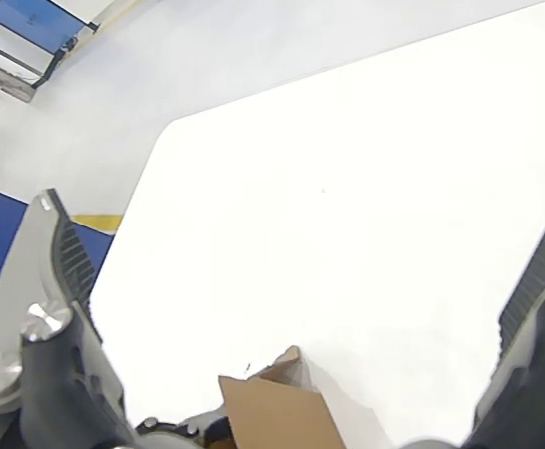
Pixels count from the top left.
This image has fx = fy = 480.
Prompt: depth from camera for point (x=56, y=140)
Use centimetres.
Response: Approx. 439.3 cm.

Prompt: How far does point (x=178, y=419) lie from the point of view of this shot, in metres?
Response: Approx. 0.574 m.

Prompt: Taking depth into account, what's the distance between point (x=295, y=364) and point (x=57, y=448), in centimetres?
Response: Approx. 41.7 cm.

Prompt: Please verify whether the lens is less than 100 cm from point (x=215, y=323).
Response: Yep.

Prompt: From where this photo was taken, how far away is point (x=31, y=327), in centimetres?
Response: Approx. 8.5 cm.

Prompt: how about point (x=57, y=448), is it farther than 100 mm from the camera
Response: Nope.

